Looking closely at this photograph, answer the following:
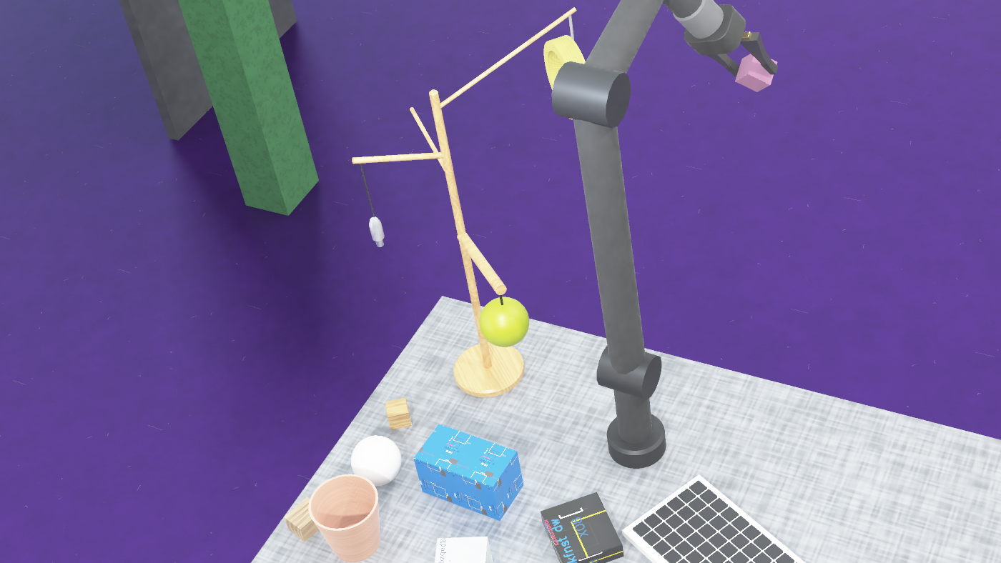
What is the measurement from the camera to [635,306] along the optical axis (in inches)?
66.56

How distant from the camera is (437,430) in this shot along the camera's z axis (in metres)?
1.865

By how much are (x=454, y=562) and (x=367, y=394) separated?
4.514 ft

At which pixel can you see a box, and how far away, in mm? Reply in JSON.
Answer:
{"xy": [582, 531], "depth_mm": 1771}

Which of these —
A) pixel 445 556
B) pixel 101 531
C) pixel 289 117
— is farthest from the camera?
pixel 289 117

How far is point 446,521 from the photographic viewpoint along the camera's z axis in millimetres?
1843

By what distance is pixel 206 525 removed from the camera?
284.7 cm

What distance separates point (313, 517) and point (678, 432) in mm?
495

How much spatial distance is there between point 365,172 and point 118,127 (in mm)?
778

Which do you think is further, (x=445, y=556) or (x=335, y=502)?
(x=335, y=502)

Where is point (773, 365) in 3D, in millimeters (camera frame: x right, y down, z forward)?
(565, 174, 2958)

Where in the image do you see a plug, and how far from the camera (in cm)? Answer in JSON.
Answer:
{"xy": [377, 231], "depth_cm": 177.9}

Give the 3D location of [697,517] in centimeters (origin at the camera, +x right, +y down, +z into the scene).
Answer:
(24.5, 29.3, 177.4)

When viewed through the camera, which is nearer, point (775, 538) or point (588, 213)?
point (588, 213)

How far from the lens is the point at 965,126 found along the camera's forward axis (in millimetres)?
3440

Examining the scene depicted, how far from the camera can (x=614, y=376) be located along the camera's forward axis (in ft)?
5.800

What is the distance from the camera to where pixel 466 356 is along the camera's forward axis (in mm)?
2037

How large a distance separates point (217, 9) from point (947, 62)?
1.827 meters

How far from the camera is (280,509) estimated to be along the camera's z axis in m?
2.852
